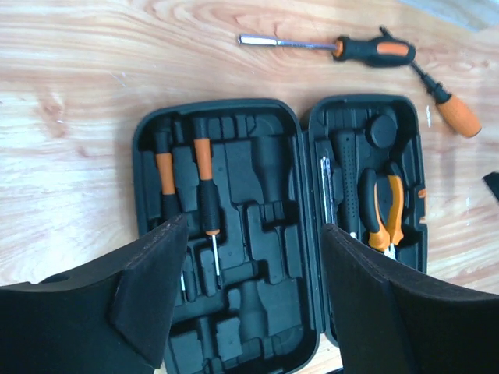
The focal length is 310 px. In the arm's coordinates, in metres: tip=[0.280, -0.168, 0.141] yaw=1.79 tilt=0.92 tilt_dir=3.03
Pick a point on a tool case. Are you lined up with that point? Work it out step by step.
Tool case: at (257, 325)
Where the gripper would land if it went straight down: (202, 208)
Offset right in the picture ≈ 0.060 m
Offset up in the picture ≈ -0.114 m
Picture right, in the arm's axes = (cos(yaw), sin(yaw)) = (cos(1.79), sin(1.79)) = (-0.217, 0.976)
Picture up, in the arm's axes = (-sin(yaw), cos(yaw)) = (-0.976, -0.217)
Move = offset right · picture right + offset up · picture up = 0.060 · (-0.217, 0.976) + (-0.114) · (-0.976, -0.217) = (0.098, 0.083) m
Goal = tip + move = (0.280, -0.168) + (0.098, 0.083) = (0.378, -0.085) m
Length of the move = √(0.098² + 0.083²) = 0.128 m
Lined up (within 0.02 m)? 0.128 ≥ 0.02, so no
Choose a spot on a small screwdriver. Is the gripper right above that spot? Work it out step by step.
Small screwdriver: at (208, 192)
Where the gripper would land if it went straight down: (202, 208)
Offset right in the picture ≈ 0.005 m
Offset up in the picture ≈ 0.013 m
Picture right, in the arm's axes = (cos(yaw), sin(yaw)) = (cos(1.79), sin(1.79)) = (-0.217, 0.976)
Picture up, in the arm's axes = (-sin(yaw), cos(yaw)) = (-0.976, -0.217)
Move = offset right · picture right + offset up · picture up = 0.005 · (-0.217, 0.976) + 0.013 · (-0.976, -0.217) = (-0.014, 0.002) m
Goal = tip + move = (0.280, -0.168) + (-0.014, 0.002) = (0.266, -0.166) m
Length of the move = √((-0.014)² + 0.002²) = 0.014 m
Lined up (within 0.02 m)? 0.014 < 0.02, so yes
